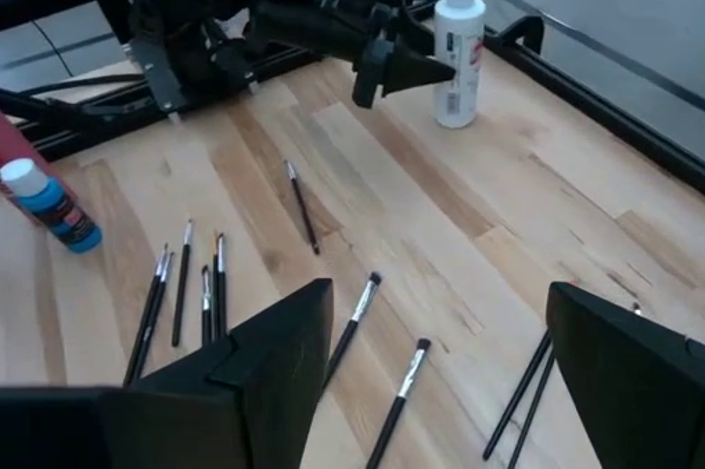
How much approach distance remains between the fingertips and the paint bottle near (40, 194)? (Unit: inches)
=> 10.9
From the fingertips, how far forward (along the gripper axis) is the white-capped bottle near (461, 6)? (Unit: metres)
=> 0.387
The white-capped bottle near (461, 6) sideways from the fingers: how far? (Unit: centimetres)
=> 4.9 to the right
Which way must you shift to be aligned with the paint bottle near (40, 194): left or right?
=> left
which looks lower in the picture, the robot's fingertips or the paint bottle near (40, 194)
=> the robot's fingertips
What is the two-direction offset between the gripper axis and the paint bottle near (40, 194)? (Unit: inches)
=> 12.8 to the left, 2.3 down
